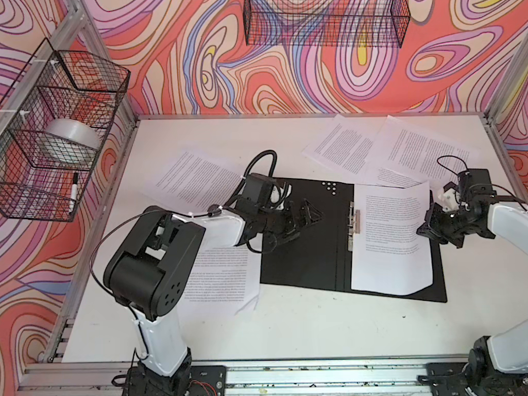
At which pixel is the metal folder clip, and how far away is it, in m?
(354, 222), 0.978 m
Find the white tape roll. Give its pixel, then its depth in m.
(65, 142), 0.709 m
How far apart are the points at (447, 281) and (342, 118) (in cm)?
58.5
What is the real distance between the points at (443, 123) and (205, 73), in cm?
78.5
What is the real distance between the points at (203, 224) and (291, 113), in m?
0.785
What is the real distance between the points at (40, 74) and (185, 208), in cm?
45.5
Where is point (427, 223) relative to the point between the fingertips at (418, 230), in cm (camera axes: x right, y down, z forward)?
-1.3, -3.8, -10.3
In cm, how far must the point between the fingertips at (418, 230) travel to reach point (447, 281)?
13.1
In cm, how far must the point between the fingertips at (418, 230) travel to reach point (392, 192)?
13.9
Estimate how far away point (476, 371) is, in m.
0.677
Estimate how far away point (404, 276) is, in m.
0.891
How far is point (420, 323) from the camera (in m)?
0.837
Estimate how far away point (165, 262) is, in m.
0.498
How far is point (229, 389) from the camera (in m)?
0.760
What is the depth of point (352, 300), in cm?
86.4
